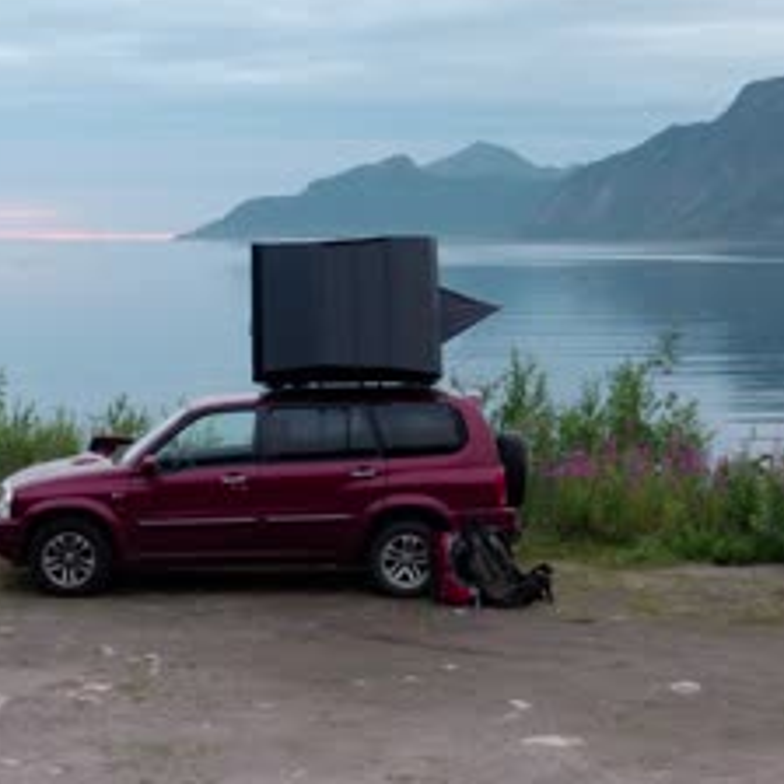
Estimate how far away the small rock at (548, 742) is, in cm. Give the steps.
Edge pixels: (521, 740), (584, 742)
Real size ≈ 35.2 cm
Apparent size = √((584 - 521)² + (742 - 740)²) = 63 px
Focal length ≈ 1750 px
Distance = focal length × real size / apparent size = 1750 × 35.2 / 63 = 977.8 cm
